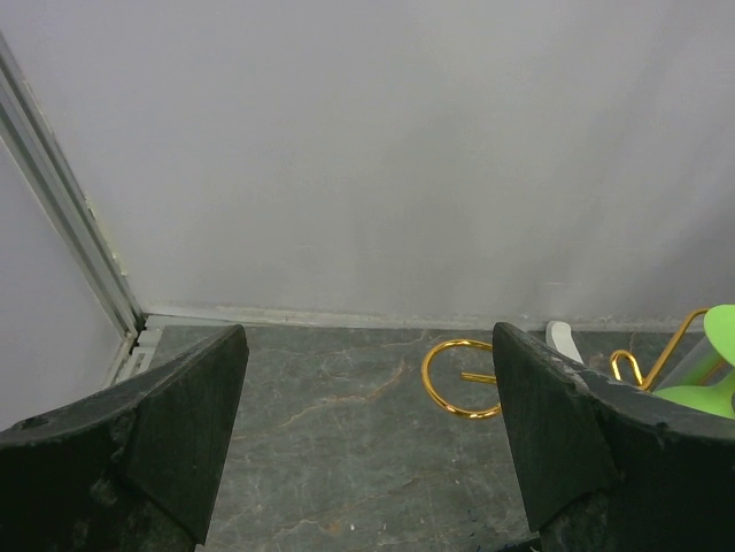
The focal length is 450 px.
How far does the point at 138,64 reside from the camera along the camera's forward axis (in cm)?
42.2

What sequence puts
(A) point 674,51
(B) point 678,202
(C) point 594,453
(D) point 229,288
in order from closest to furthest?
(C) point 594,453 → (A) point 674,51 → (B) point 678,202 → (D) point 229,288

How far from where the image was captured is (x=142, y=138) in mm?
477

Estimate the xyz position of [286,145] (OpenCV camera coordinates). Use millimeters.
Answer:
(-93, -137, 472)

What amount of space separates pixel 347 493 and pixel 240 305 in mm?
307

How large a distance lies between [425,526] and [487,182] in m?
0.369

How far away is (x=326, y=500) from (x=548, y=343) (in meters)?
0.360

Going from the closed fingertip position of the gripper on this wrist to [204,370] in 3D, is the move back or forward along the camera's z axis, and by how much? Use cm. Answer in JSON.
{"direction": "back", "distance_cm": 3.7}

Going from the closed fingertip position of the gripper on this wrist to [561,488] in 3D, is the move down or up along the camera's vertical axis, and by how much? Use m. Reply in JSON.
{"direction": "down", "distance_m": 0.026}

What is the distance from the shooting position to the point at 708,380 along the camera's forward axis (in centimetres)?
35.4

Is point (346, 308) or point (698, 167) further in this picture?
point (346, 308)

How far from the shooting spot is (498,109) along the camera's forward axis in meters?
0.434

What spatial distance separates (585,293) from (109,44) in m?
0.613

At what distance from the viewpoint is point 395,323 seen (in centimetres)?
64.7

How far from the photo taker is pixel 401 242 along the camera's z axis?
0.553 metres

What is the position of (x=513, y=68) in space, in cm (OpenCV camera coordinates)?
(12.7, -18.9, 40.7)

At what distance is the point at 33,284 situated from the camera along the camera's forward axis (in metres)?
0.492

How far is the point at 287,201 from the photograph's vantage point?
0.521 metres

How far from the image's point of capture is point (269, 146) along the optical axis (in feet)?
1.555

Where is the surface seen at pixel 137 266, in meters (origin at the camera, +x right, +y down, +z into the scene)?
(-0.327, -0.013, 0.614)

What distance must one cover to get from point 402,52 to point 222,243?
322 mm

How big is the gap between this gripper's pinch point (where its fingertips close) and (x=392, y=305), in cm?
48.7

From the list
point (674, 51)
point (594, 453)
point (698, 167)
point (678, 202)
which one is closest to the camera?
point (594, 453)

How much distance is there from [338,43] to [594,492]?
41.0 cm

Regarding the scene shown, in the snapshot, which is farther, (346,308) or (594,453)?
(346,308)

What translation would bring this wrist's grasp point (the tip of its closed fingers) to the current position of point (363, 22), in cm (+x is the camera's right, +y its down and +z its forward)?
(-0.7, -23.9, 23.8)

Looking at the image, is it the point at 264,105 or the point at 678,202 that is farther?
the point at 678,202
